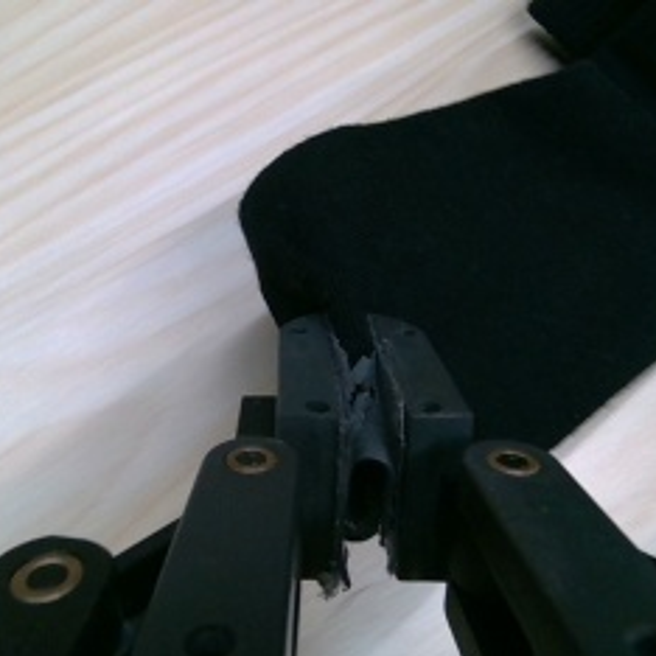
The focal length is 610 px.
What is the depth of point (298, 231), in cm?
12.4
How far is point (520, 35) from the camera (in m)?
0.197
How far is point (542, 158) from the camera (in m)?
0.171
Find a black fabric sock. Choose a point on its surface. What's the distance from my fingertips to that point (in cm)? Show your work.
Where the fingertips would meet: at (346, 377), depth ≈ 11.4 cm
Black fabric sock: at (564, 217), depth ≈ 16.7 cm
Forward = object depth − fingertip depth = 16.7 − 11.4 = 5.3 cm
Right of the fingertips ≈ 6.5 cm
Down from the fingertips ≈ -4.0 cm
Total distance = √(forward² + right² + down²) = √(5.3² + 6.5² + (-4.0)²) = 9.3 cm
